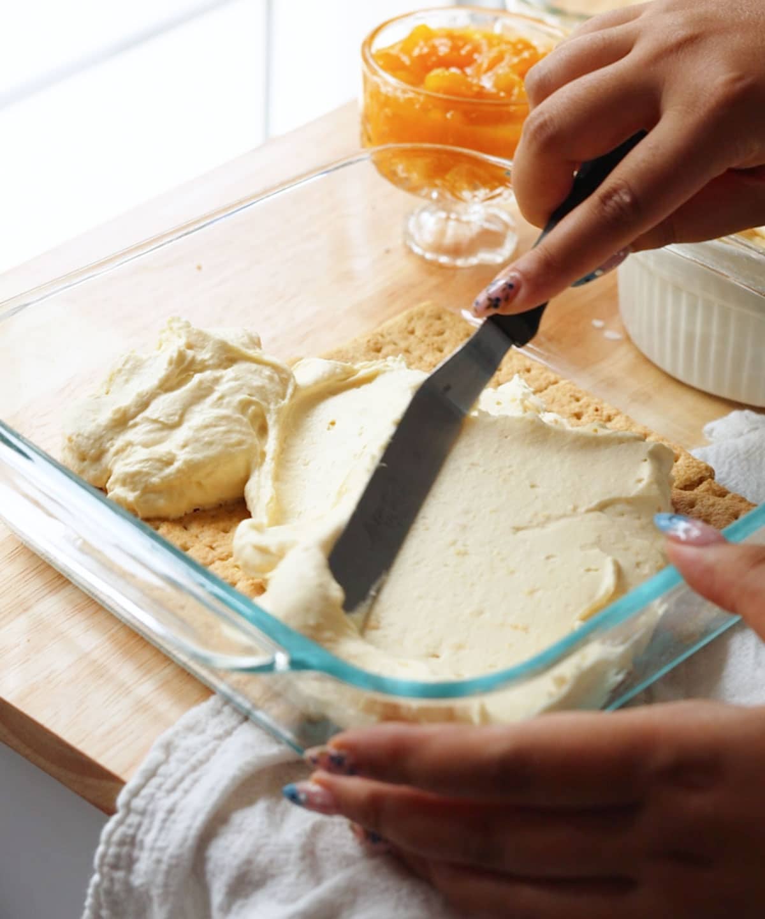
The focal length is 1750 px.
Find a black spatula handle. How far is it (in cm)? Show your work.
Pixel: (573, 200)
Opposite edges: (509, 336), (639, 131)
Size in the image = √((639 - 509)² + (336 - 131)²) = 243 px
Real size ≈ 8.4 cm
Depth = focal length × real size / size in the image = 1750 × 8.4 / 243 = 60.5 cm
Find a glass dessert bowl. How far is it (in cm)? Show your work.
Pixel: (454, 111)
Opposite edges: (450, 6), (458, 265)
Size in the image = √((458 - 450)² + (265 - 6)²) = 259 px
Real size ≈ 11.2 cm
Depth = focal length × real size / size in the image = 1750 × 11.2 / 259 = 75.7 cm
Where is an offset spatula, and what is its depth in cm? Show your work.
Pixel: (435, 426)
Opposite edges: (343, 607), (641, 133)
Size in the image = √((641 - 343)² + (607 - 133)²) = 560 px
Real size ≈ 18.8 cm
Depth = focal length × real size / size in the image = 1750 × 18.8 / 560 = 58.8 cm
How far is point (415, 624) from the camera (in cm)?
54.3
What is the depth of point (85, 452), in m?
0.612
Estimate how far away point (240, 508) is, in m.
0.619
